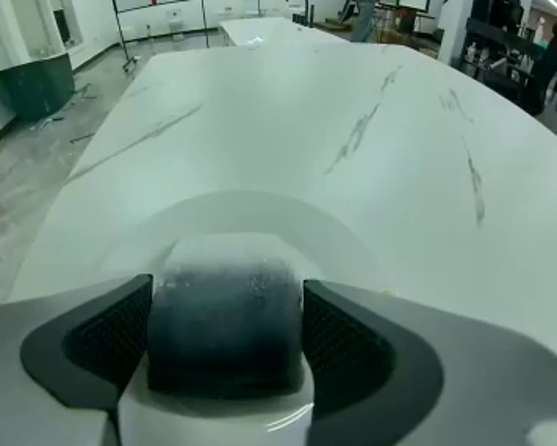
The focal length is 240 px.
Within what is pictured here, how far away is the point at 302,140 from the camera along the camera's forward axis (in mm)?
221

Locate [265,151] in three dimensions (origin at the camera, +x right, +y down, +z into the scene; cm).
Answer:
(-1.1, -6.5, 20.7)

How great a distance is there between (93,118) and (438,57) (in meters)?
4.54

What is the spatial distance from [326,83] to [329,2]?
6.02m

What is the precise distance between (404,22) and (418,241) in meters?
4.89

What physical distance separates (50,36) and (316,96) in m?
4.58

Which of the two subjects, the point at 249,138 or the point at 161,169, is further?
the point at 249,138

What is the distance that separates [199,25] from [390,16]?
3.78 m

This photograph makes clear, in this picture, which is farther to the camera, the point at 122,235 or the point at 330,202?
the point at 330,202

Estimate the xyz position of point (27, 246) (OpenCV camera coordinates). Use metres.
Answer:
(-1.345, 0.221, 0.888)

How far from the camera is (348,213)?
170 millimetres

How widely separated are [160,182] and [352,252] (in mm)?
152

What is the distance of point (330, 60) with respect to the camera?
394 mm

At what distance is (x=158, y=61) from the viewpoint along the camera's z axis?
373 millimetres

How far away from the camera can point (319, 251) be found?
15.0cm

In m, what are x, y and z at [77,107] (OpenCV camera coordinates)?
(-2.206, -1.190, 1.801)

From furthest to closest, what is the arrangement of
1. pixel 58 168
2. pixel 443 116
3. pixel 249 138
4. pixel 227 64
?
pixel 58 168
pixel 227 64
pixel 443 116
pixel 249 138

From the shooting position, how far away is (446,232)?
0.16m

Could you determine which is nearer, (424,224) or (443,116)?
(424,224)

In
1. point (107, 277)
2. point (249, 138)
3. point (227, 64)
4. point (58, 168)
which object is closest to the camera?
point (107, 277)

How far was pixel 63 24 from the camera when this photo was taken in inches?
82.10

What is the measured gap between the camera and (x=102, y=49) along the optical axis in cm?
322.2

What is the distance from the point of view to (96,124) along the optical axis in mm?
1596
